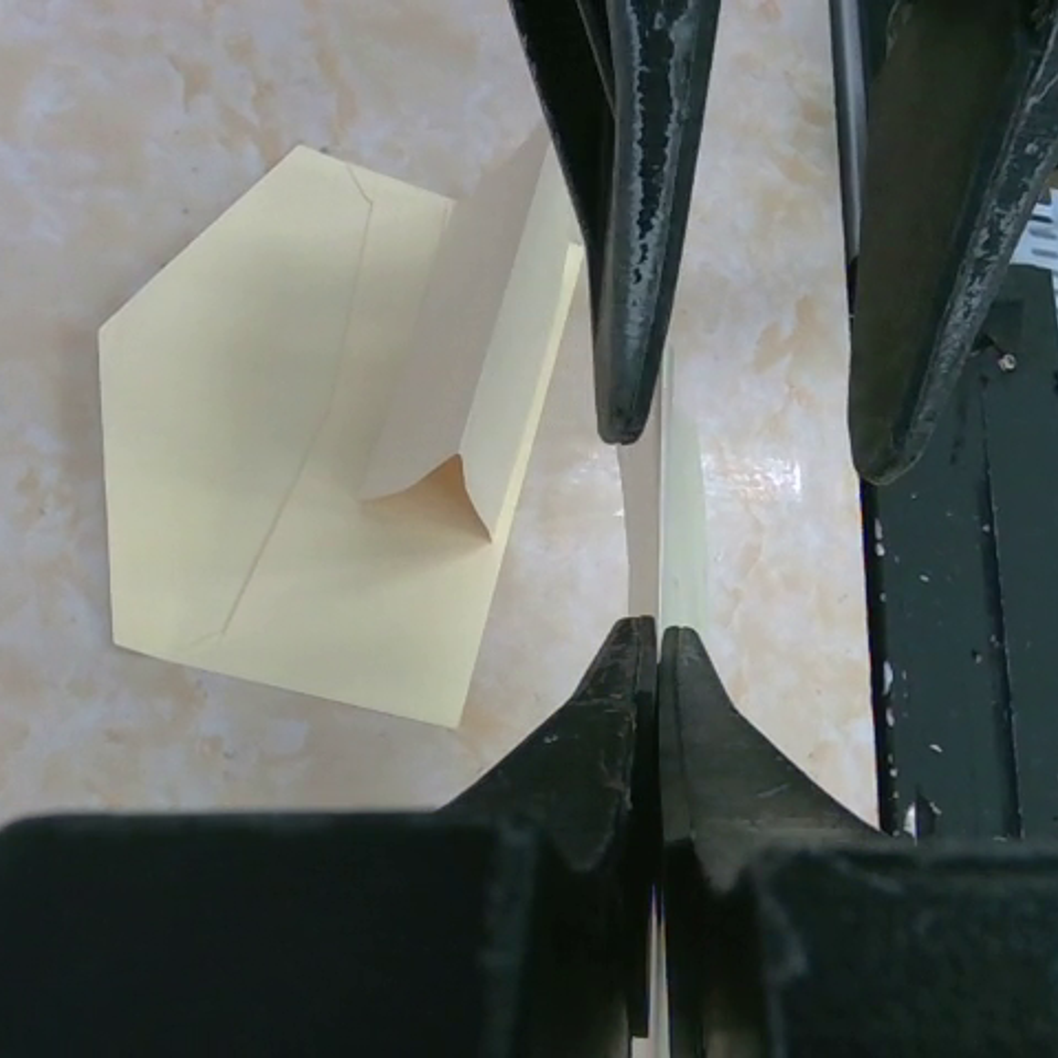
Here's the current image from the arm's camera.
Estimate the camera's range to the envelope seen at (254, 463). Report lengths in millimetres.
The envelope seen at (254, 463) sits about 370mm away.
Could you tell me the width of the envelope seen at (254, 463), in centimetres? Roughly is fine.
About 17cm across.
